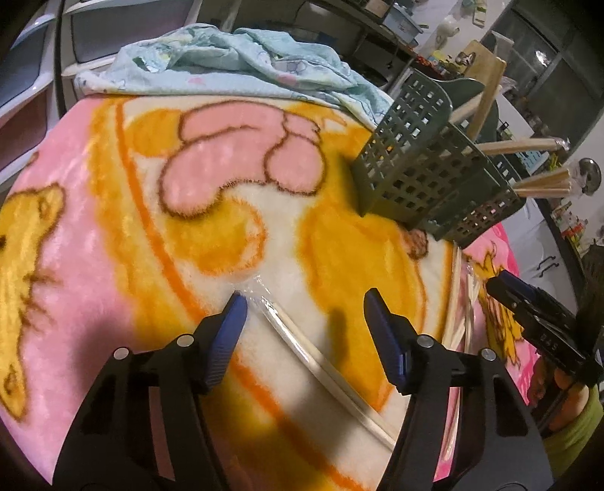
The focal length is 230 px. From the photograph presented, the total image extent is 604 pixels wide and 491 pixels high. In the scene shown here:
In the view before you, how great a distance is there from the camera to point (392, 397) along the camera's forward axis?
4.58 inches

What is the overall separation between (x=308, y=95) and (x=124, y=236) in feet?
0.920

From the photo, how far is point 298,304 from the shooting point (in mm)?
127

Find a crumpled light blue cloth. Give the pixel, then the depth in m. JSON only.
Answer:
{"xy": [234, 57], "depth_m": 0.220}

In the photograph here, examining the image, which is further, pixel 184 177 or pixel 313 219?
pixel 313 219

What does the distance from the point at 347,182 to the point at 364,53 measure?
150.5 centimetres

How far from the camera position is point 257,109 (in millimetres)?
216

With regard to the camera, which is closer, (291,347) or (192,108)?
(291,347)

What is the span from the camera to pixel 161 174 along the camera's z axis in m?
0.132

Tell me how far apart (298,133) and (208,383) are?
0.723 feet

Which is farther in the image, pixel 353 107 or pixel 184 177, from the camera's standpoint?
pixel 353 107

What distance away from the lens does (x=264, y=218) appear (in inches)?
5.83

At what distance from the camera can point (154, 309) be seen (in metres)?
0.094

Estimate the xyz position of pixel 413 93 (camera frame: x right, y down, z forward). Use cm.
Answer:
(8.8, -11.5, 14.1)

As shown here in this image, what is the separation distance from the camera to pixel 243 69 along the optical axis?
24.1 centimetres

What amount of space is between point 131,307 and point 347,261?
135 millimetres

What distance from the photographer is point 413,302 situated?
16.4 cm

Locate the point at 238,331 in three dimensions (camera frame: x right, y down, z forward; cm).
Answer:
(-2.9, 4.2, 9.9)

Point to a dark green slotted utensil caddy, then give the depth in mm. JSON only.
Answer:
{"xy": [415, 162], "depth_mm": 147}
